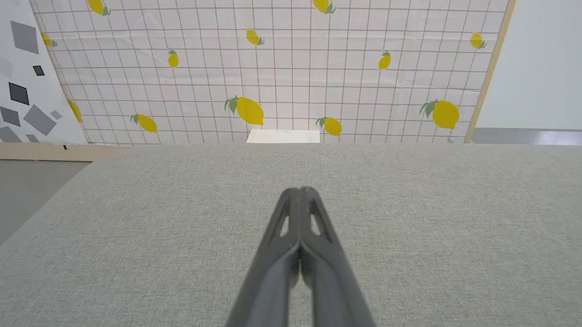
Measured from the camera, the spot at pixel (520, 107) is 1075mm away.
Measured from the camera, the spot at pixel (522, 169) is 368mm away.
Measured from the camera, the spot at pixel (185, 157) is 423mm away.
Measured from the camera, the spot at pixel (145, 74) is 892mm away.
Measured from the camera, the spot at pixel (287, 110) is 934mm away.
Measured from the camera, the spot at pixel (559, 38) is 952mm away.
